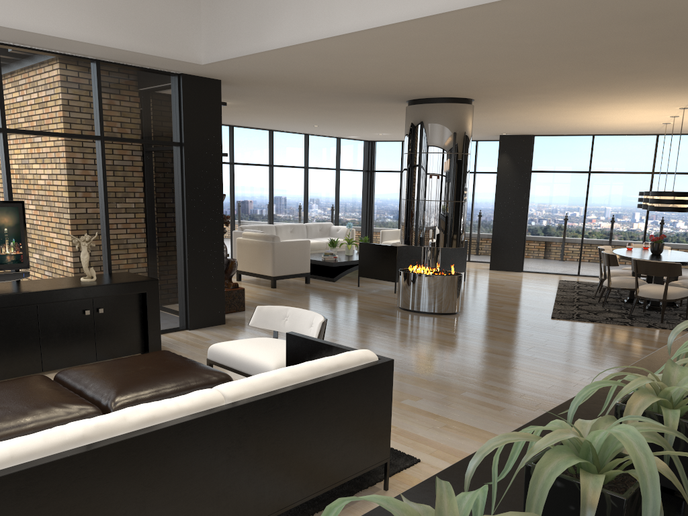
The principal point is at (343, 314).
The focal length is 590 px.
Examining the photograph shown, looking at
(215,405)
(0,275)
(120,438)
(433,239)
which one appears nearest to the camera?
(120,438)

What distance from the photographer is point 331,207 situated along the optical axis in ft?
44.9

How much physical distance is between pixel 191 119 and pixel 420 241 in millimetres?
3198

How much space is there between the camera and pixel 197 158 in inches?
252

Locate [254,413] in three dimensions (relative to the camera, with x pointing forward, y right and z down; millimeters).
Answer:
(2466, -370, 410)

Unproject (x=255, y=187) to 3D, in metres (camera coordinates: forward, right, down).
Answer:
(12.04, -1.79, -2.58)

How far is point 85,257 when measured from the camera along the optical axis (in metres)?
5.27

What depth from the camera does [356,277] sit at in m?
11.0

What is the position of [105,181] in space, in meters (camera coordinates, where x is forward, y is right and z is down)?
(5.78, -2.32, -1.30)

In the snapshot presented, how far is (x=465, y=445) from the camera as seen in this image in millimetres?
3852

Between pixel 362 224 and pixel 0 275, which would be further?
pixel 362 224

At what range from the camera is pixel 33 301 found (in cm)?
479

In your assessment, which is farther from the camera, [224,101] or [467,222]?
[467,222]

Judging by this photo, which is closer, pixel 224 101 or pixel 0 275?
pixel 0 275

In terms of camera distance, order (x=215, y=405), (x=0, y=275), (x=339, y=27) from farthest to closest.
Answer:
(x=0, y=275) > (x=339, y=27) > (x=215, y=405)

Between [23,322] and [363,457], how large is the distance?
3.32 m

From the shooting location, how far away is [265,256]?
959 cm

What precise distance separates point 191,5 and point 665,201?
6183mm

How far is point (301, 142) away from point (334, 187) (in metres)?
1.40

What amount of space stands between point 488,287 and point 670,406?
30.4 ft

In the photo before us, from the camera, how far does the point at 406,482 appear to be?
3.36m

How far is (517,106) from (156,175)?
479cm

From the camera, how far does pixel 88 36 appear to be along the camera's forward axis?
4.89 metres
